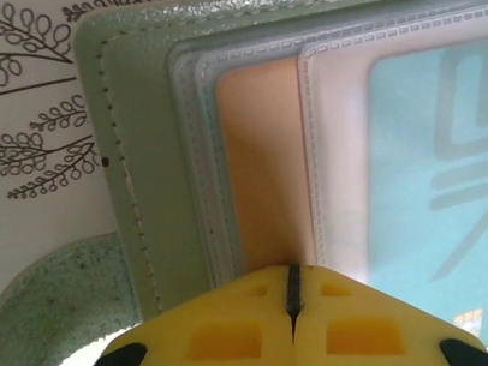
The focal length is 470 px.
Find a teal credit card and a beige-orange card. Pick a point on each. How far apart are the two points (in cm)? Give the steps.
Teal credit card: at (483, 124), depth ≈ 9.3 cm
Beige-orange card: at (259, 96), depth ≈ 7.6 cm
Difference in the image plane ≈ 4.4 cm
Depth difference = 9.3 − 7.6 = 1.7 cm
Straight-line distance = √(difference in the image plane² + depth difference²) = √(4.4² + 1.7²) = 4.7 cm
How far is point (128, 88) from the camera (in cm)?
7.1
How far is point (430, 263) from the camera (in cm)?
10.3
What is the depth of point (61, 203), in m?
0.079
